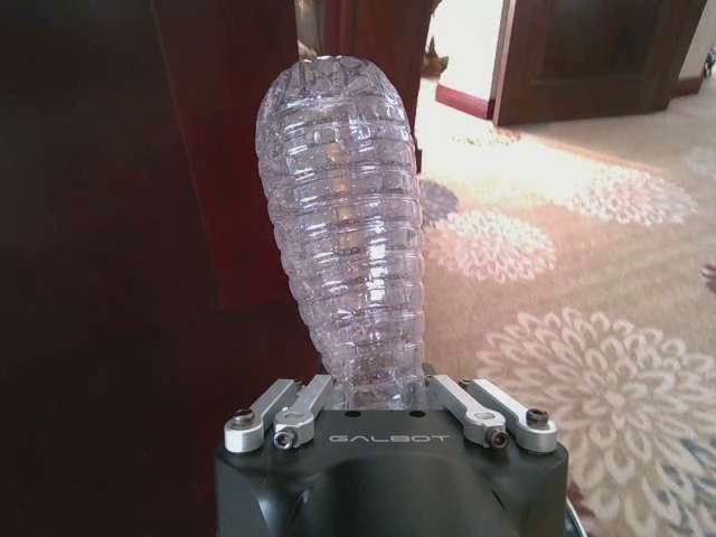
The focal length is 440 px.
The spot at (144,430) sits 587 millimeters from the camera.
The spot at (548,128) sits 1813 millimeters from the camera.
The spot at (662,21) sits 1739 millimeters from the camera.
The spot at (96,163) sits 604 millimeters from the camera.
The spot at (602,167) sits 1461 millimeters from the camera.
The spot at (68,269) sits 653 millimeters from the camera.
